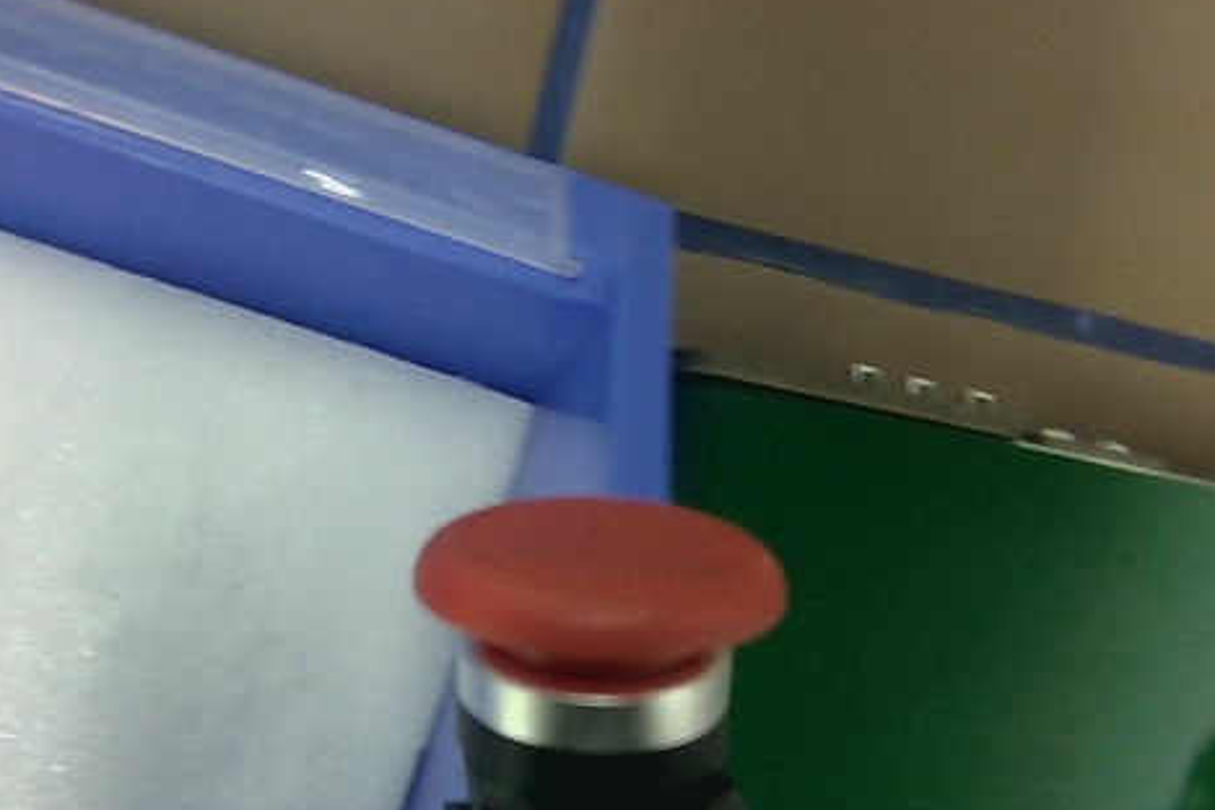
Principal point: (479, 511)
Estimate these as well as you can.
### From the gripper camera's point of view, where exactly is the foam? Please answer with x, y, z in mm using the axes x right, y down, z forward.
(-95, 39, 273)

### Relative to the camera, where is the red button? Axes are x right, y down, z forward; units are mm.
(14, 8, 118)

